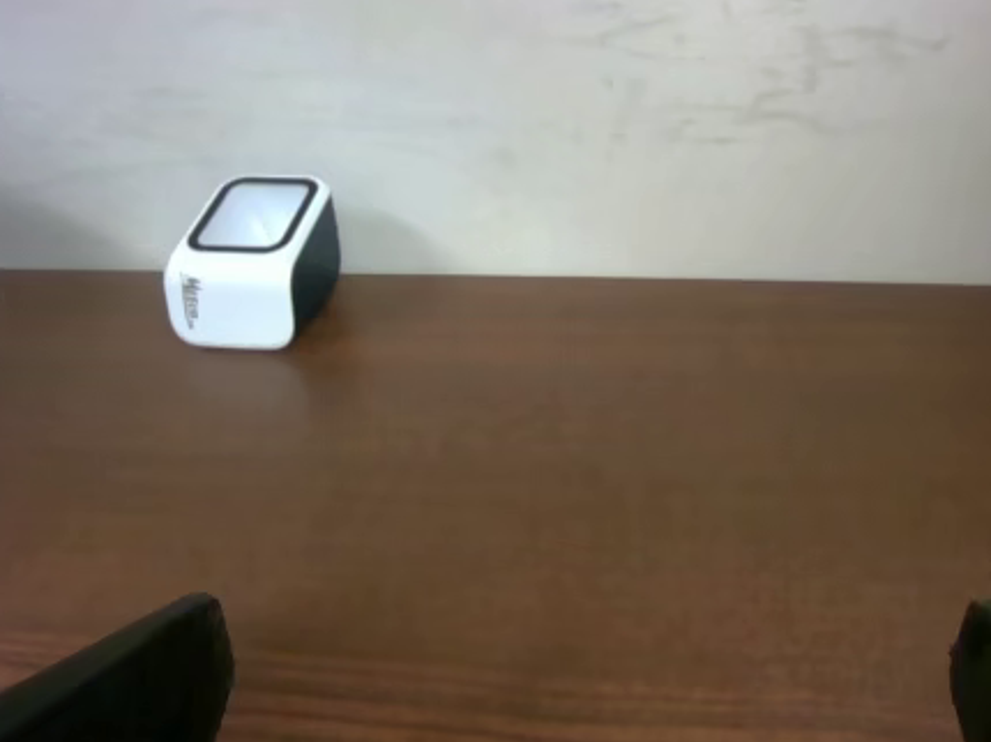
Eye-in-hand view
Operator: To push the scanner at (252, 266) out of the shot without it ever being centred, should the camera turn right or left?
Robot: Right.
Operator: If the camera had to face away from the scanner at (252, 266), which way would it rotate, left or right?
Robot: Right.
